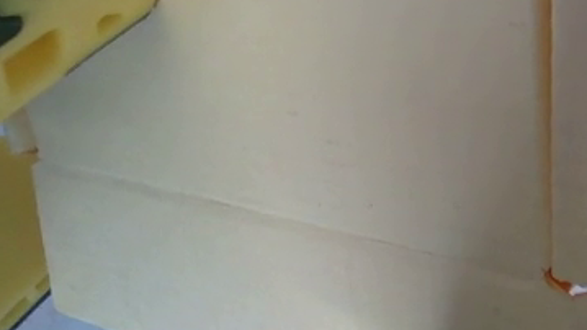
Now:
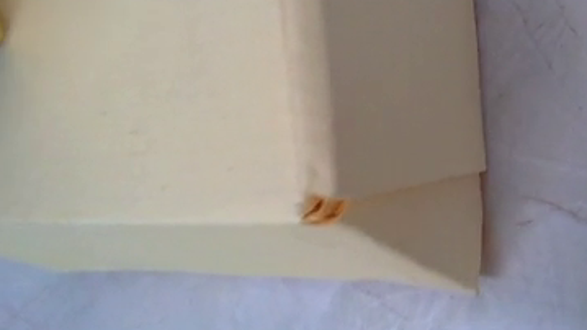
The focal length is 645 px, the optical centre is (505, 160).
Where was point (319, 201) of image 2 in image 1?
moved
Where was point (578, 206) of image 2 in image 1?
out of view
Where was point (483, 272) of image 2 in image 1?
out of view
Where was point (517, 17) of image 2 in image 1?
out of view
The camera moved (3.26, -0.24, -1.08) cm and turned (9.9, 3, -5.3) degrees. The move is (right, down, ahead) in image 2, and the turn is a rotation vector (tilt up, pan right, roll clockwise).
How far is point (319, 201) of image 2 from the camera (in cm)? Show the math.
Same point in image 1: it moved, so can't triangulate
Estimated depth ≈ 8.7 cm
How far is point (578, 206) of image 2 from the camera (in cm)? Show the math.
Same point in image 1: out of view, so can't triangulate
Estimated depth ≈ 11.0 cm
